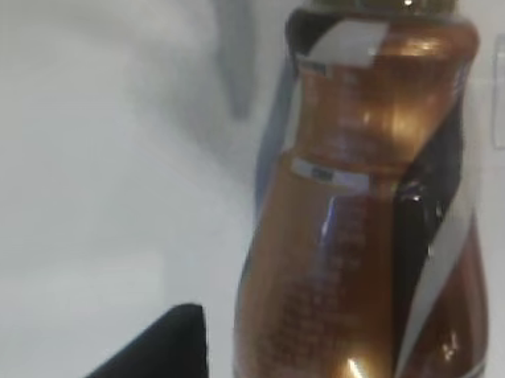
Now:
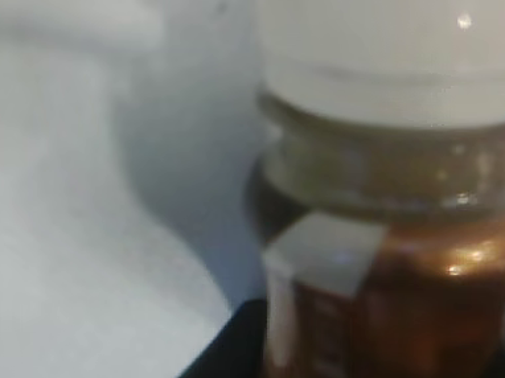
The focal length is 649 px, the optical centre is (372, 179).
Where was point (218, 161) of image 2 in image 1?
[238, 77]
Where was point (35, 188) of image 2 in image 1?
[112, 92]
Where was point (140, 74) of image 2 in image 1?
[190, 13]
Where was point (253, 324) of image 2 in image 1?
on the gripper
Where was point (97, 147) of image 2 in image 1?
[157, 64]
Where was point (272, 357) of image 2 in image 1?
on the gripper
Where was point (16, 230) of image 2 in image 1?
[96, 124]
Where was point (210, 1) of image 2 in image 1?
out of view
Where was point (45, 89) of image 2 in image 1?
[126, 21]
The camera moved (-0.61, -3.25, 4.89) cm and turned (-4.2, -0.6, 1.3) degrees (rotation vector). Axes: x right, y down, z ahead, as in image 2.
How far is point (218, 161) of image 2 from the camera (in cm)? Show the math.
In image 1: (238, 77)
Lens distortion: small
Without the rotation = (238, 77) rotated by (4.2, 0.6, -1.3) degrees = (240, 31)
Shift in y = 31 − 161 = -130 px
Pixels from centre = 31 − 179 = -148 px
Depth = (focal length × move down − pixels from centre × move ahead) / shift = (649 × (-3.25) − (-148) × 4.89) / (-130) = (-2109.25 − (-723.72)) / (-130) = -1385.53 / (-130) = 10.7 cm
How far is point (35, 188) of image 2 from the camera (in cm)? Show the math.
In image 1: (112, 92)
Lens distortion: small
Without the rotation = (112, 92) rotated by (4.2, 0.6, -1.3) degrees = (114, 49)
Shift in y = 49 − 188 = -139 px
Pixels from centre = 49 − 179 = -130 px
Depth = (focal length × move down − pixels from centre × move ahead) / shift = (649 × (-3.25) − (-130) × 4.89) / (-139) = (-2109.25 − (-635.7)) / (-139) = -1473.55 / (-139) = 10.6 cm
